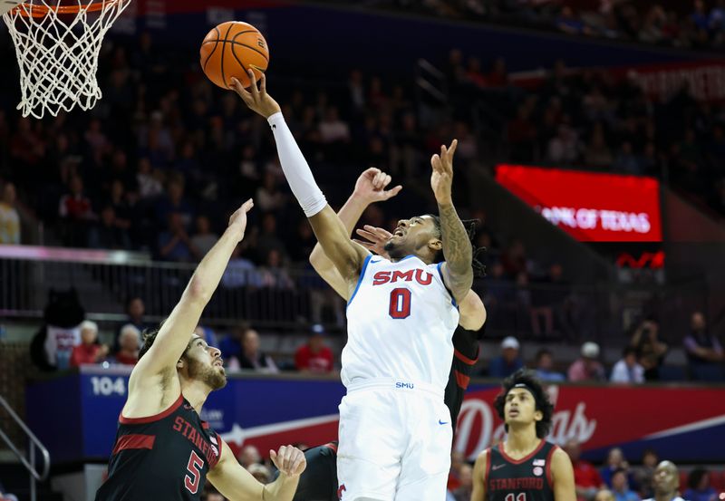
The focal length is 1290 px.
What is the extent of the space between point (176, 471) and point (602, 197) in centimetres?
1759

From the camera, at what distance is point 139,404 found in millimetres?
5934

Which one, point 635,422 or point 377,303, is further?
point 635,422

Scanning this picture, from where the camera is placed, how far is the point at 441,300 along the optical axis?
6.68 metres

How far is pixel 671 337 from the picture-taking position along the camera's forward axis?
1955 centimetres

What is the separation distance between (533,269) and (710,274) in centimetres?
321

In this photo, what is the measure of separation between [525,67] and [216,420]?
45.7 ft

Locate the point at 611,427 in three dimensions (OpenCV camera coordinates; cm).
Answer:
(325, 231, 1684)

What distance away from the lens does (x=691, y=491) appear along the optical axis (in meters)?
15.8

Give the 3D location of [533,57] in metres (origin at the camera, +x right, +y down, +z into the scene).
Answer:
(3.38, -3.82, 25.45)

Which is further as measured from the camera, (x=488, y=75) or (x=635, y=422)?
(x=488, y=75)

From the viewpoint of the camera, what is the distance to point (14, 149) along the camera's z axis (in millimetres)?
17359

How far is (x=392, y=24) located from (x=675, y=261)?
645cm

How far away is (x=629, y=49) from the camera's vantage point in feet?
82.2

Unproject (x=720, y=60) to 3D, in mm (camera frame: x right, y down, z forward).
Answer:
(7242, -3855, 26078)

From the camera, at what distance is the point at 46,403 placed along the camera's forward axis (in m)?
14.1

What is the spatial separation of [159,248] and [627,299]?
704 centimetres

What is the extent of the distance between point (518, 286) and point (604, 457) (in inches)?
114

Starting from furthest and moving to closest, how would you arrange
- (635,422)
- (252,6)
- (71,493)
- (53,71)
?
1. (252,6)
2. (635,422)
3. (71,493)
4. (53,71)

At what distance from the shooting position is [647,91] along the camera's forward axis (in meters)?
26.3

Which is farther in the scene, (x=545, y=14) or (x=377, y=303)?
(x=545, y=14)

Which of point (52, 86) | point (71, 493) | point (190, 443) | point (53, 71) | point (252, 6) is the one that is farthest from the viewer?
point (252, 6)

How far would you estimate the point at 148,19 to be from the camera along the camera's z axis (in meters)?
21.7
